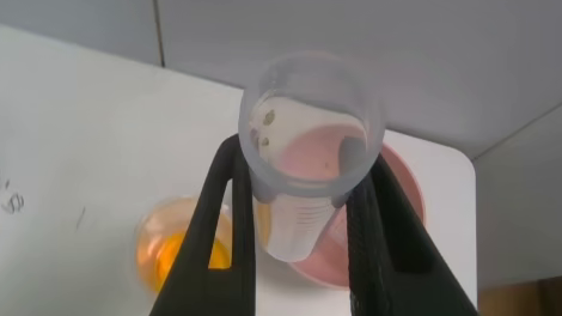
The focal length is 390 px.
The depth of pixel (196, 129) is 42.4 cm.
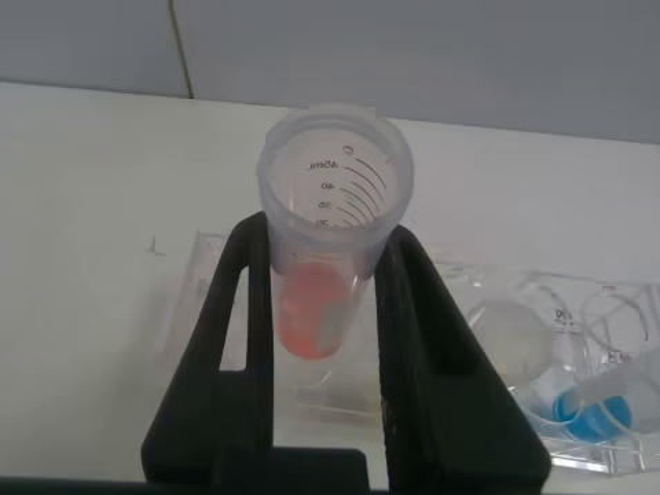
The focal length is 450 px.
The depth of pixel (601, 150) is 39.0 cm.
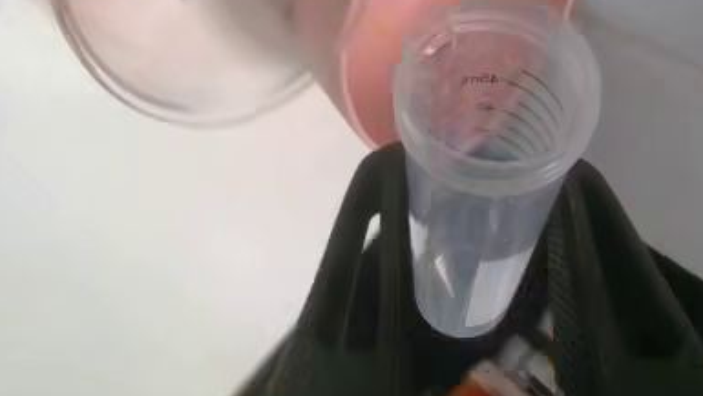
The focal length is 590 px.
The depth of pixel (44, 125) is 24.0 cm.
